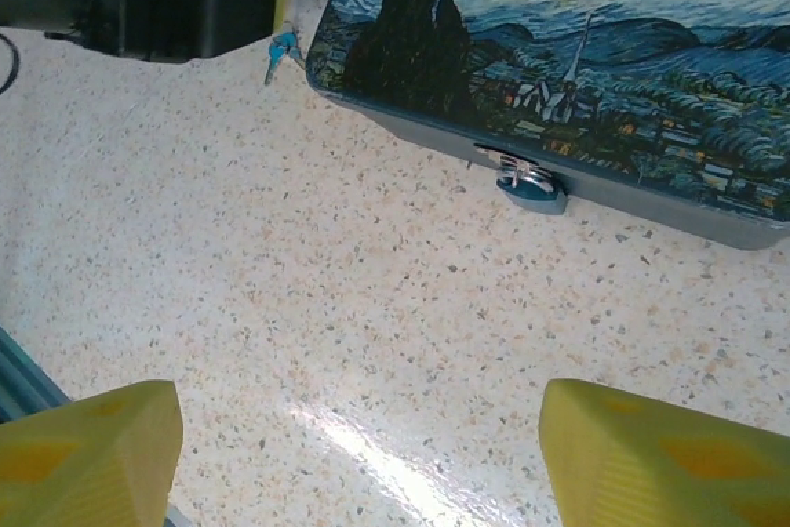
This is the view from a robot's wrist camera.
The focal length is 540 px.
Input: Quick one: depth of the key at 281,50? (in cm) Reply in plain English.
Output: In this image, the depth of the key at 281,50 is roughly 32.0 cm.
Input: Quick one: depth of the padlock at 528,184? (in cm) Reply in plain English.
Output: In this image, the depth of the padlock at 528,184 is roughly 20.6 cm.
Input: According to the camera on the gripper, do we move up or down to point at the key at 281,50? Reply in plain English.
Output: In this camera frame, the fingers aim at the key at 281,50 once they move up.
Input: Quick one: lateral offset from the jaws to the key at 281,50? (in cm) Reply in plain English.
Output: The sideways correction needed to align the end effector with the key at 281,50 is 4.3 cm left.
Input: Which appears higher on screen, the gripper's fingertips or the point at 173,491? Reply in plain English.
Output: The gripper's fingertips are higher in the frame.
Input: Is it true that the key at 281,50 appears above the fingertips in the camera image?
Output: Yes.
